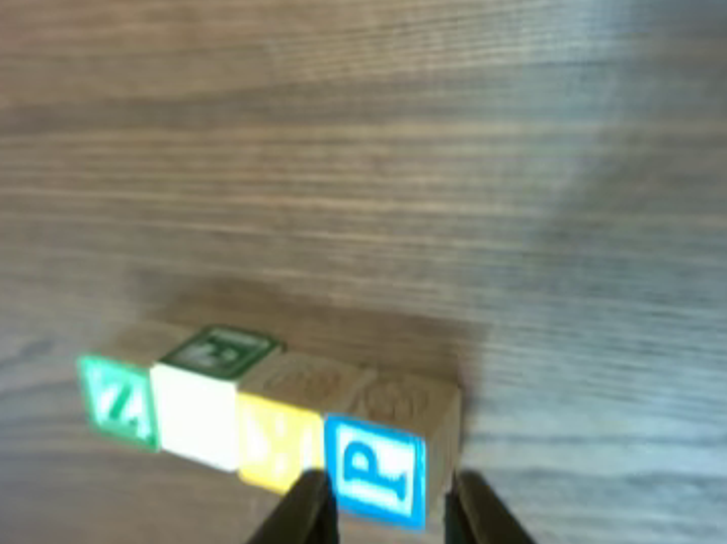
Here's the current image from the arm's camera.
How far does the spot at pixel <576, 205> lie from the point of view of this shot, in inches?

6.3

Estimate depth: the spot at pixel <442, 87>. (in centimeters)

16.4

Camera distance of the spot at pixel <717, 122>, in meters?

0.140

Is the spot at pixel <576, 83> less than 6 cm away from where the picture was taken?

no

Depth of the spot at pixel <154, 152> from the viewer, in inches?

8.3

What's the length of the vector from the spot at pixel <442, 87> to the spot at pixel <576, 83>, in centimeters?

3.3

